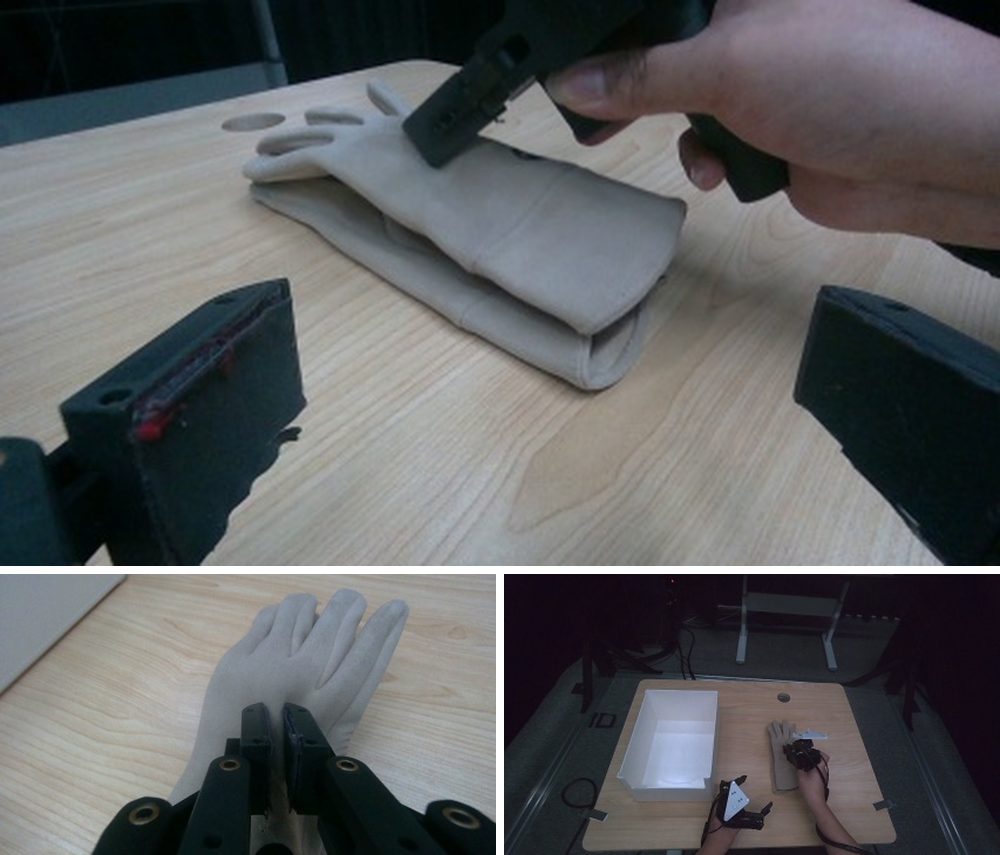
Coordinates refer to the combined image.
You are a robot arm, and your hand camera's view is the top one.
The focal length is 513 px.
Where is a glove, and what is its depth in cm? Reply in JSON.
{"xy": [532, 236], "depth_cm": 19.6}
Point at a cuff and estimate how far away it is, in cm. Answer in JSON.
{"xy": [614, 343], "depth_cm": 19.2}
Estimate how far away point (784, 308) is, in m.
0.214
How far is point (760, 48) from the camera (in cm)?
14.4
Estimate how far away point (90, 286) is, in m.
0.228
